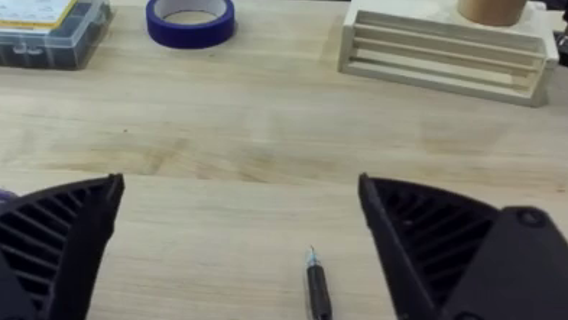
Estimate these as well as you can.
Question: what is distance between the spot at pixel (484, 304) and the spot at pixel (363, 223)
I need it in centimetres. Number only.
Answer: 26.5

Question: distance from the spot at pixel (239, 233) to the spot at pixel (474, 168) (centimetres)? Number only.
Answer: 19.8

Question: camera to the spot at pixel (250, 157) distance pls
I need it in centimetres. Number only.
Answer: 42.3

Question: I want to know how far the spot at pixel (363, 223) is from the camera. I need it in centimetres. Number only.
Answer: 38.0

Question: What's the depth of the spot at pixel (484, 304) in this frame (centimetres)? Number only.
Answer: 11.6

